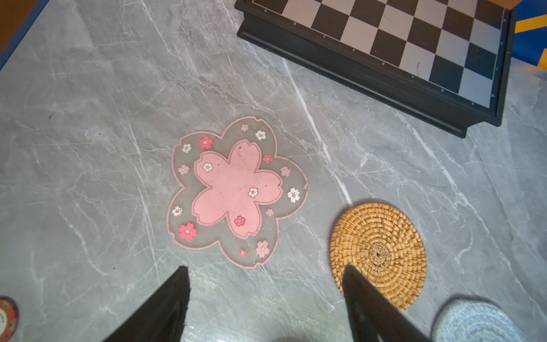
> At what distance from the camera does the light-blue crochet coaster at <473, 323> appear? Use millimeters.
203 millimeters
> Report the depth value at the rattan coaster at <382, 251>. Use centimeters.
20.7 centimeters
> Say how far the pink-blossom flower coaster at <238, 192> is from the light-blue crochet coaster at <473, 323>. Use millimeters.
281 millimeters
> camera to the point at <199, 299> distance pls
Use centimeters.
19.1 centimeters
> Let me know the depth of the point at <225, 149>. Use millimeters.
220 millimeters
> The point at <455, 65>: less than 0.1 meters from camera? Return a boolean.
False
